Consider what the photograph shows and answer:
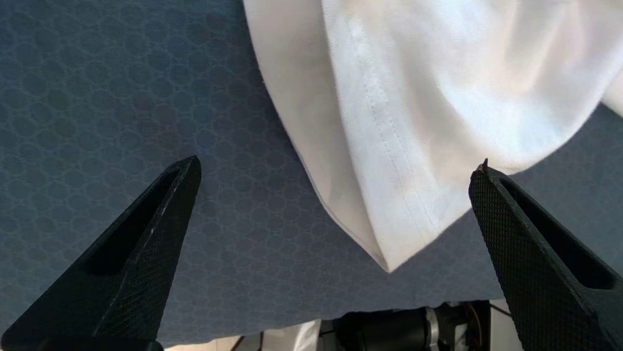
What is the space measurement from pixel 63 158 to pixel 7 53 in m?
0.04

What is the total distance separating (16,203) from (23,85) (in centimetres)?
4.2

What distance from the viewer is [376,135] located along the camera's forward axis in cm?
13.6

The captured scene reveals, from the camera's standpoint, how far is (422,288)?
20.6 cm

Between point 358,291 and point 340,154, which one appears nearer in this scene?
point 340,154

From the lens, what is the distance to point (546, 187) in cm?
18.3

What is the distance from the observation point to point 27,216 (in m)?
0.13

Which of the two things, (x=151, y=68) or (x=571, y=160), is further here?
(x=571, y=160)

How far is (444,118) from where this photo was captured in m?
0.14

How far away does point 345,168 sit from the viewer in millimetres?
145

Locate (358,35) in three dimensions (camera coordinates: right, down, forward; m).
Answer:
(0.016, -0.048, 0.127)

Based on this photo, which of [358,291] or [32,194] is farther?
[358,291]

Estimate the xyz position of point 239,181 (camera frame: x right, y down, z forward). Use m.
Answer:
(-0.030, 0.003, 0.149)

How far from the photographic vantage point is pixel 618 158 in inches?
7.42

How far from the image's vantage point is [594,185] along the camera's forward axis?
0.19 metres

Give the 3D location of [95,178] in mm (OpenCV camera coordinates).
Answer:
(-78, 1, 129)

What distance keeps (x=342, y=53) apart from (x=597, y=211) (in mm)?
175

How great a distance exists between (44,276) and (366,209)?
0.13 meters

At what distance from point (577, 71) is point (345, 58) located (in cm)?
10.8

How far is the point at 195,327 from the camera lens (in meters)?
0.17
